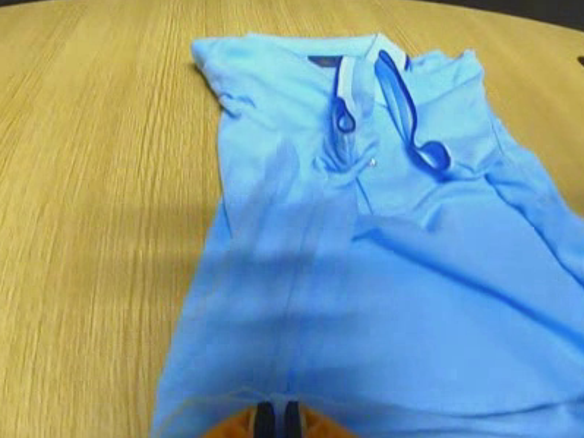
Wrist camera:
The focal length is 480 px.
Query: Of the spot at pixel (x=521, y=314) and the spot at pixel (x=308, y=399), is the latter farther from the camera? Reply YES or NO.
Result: NO
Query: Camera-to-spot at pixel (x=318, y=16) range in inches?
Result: 20.4 inches
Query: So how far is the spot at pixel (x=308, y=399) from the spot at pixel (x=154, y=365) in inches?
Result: 3.1 inches
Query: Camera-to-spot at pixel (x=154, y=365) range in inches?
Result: 8.7 inches
